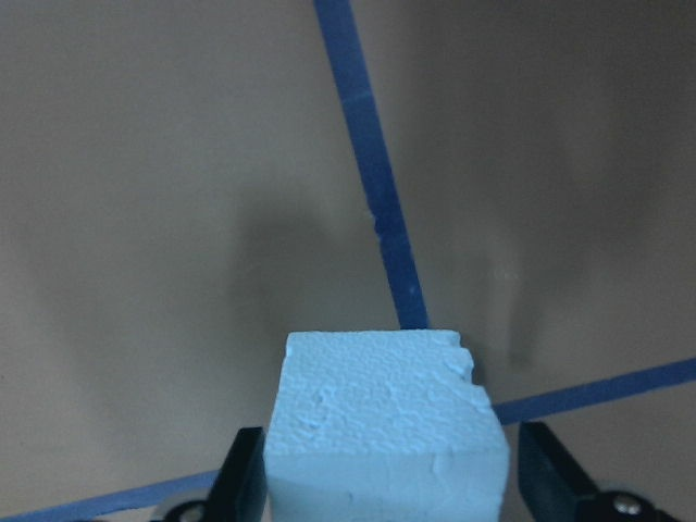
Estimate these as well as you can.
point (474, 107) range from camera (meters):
0.147
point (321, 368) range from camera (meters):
0.146
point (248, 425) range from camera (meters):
0.182
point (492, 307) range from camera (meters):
0.169
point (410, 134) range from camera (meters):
0.149
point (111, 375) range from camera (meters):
0.174
